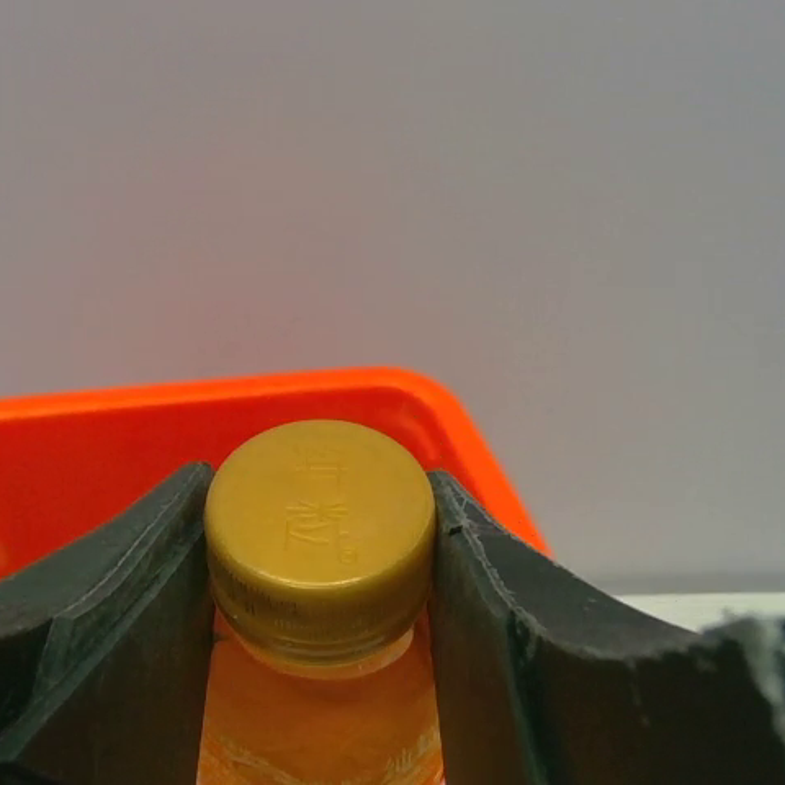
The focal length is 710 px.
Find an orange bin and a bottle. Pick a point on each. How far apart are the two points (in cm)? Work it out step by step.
Orange bin: pixel (4, 475), depth ≈ 38.0 cm
Bottle: pixel (321, 718), depth ≈ 12.5 cm
Difference in the image plane ≈ 18.0 cm
Depth difference = 38.0 - 12.5 = 25.5 cm
Total distance = sqrt(difference in the image plane^2 + depth difference^2) = sqrt(18.0^2 + 25.5^2) = 31.2 cm
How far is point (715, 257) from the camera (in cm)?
52.8
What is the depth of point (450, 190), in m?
0.483
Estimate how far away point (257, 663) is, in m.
0.124
